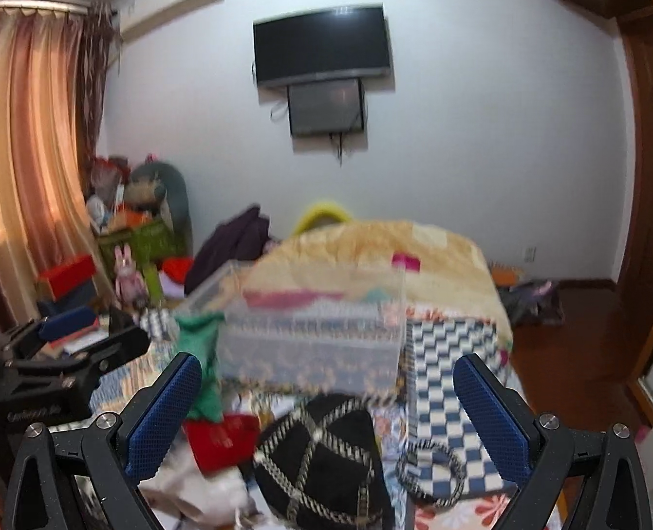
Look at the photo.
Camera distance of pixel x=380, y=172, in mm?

1588

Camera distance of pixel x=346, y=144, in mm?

1559

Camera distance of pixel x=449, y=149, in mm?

1464

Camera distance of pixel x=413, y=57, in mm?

1302

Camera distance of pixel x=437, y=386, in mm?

280

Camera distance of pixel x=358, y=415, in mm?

181

